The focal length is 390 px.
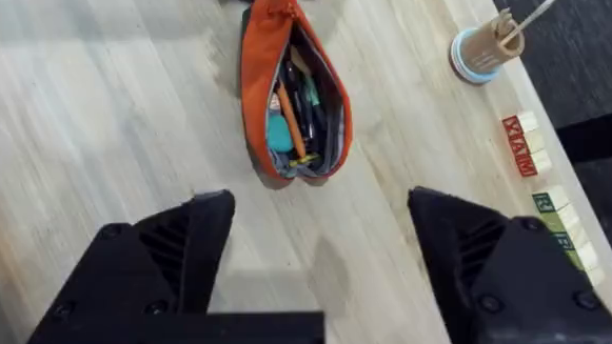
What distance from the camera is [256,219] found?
1.470 feet

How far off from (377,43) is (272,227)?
0.29 meters

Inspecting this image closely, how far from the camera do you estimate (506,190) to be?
0.55 m

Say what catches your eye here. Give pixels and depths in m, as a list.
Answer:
- orange pen (285, 109): 0.429 m

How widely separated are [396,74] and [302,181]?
0.667 ft

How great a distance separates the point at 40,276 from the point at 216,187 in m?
0.19

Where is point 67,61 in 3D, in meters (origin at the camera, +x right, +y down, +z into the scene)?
(-0.255, -0.119, 0.420)

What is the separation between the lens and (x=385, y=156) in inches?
19.81

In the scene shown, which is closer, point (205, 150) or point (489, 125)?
point (205, 150)

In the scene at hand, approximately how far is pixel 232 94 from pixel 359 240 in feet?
0.78

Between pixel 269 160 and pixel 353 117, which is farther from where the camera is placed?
pixel 353 117

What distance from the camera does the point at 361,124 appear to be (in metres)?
0.50

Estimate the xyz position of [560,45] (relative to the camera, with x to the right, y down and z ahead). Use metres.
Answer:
(1.221, -0.607, 1.803)

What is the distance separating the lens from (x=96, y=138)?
1.366ft

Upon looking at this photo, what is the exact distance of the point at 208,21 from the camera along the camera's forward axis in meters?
0.47

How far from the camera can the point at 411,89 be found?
20.83 inches

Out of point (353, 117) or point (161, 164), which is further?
point (353, 117)

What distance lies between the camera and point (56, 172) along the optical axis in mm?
402
